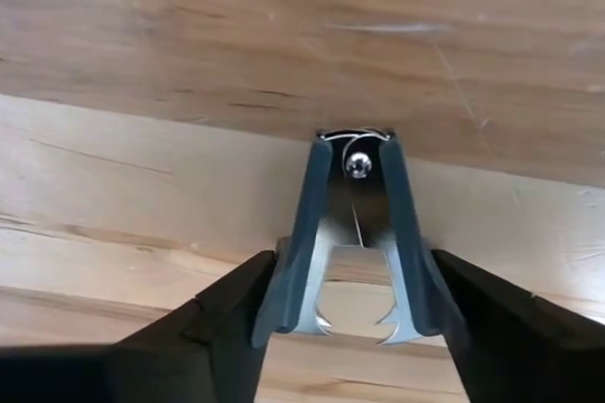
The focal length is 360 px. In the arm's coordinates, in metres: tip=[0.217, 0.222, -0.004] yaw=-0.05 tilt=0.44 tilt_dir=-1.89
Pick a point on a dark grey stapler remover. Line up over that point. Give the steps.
Dark grey stapler remover: pixel (352, 213)
Spot straight below the gripper: (358, 264)
Offset right in the picture ≈ -0.003 m
Offset up in the picture ≈ 0.029 m
Picture right, in the arm's axes = (cos(yaw), sin(yaw)) = (cos(-0.05), sin(-0.05)) = (0.999, -0.050)
Picture up, in the arm's axes = (-sin(yaw), cos(yaw)) = (0.050, 0.999)
Move = offset right · picture right + offset up · picture up = -0.003 · (0.999, -0.050) + 0.029 · (0.050, 0.999) = (-0.002, 0.029) m
Goal = tip + move = (0.217, 0.222) + (-0.002, 0.029) = (0.215, 0.251) m
Length of the move = √((-0.002)² + 0.029²) = 0.029 m
Already lined up (within 0.02 m)? 0.029 ≥ 0.02, so no
